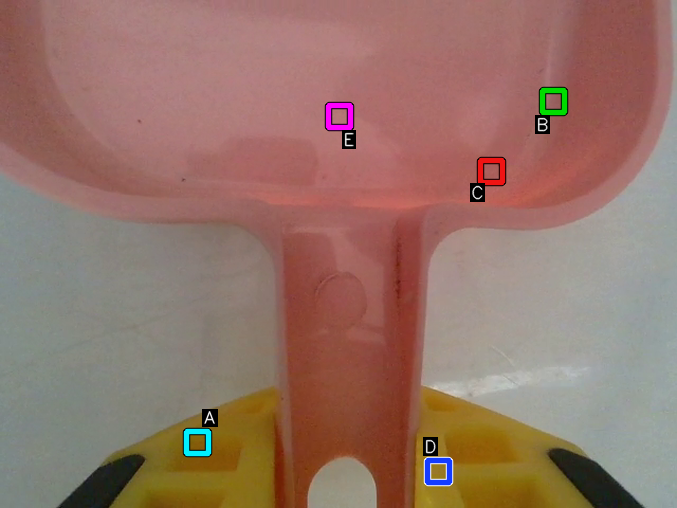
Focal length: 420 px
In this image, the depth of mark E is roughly 109 mm.
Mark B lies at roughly 114 mm from the camera.
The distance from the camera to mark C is 114 mm.
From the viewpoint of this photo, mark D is 62 mm away.
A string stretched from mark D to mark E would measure 85 mm.
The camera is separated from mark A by 73 mm.
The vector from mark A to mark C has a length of 96 mm.
